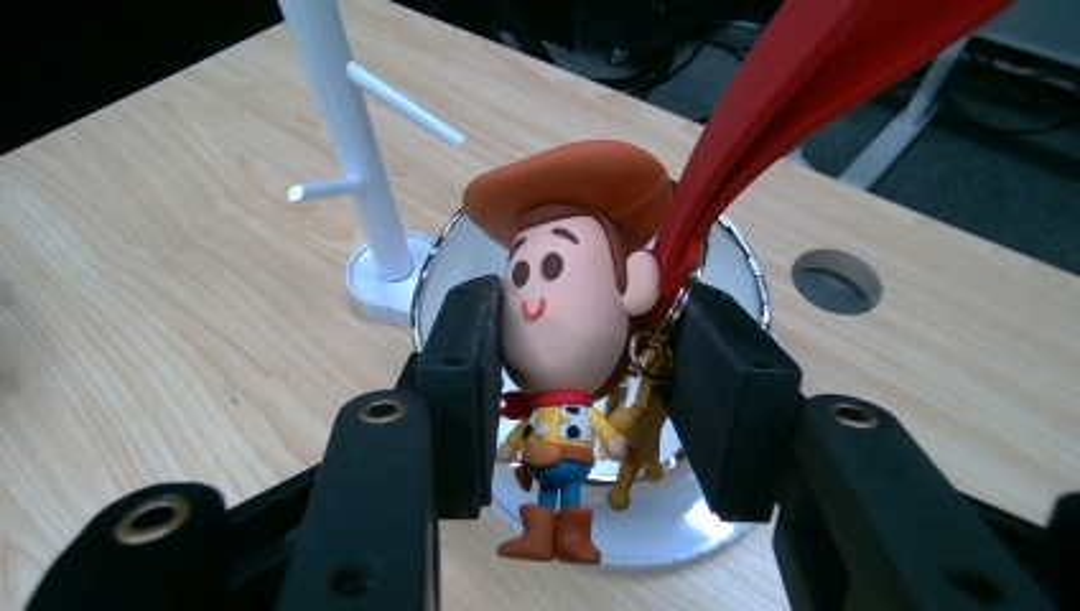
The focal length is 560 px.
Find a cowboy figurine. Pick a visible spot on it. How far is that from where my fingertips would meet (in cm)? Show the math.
Where the fingertips would meet: pixel (582, 337), depth ≈ 11.2 cm
Cowboy figurine: pixel (571, 204), depth ≈ 9.6 cm
Ahead = object depth − fingertip depth = 9.6 − 11.2 = -1.6 cm
Right of the fingertips ≈ -0.3 cm
Down from the fingertips ≈ -2.4 cm
Straight-line distance = √(ahead² + right² + down²) = √((-1.6)² + (-0.3)² + (-2.4)²) = 2.9 cm
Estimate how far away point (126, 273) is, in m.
0.346
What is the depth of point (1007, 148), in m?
1.387
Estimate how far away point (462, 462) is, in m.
0.075
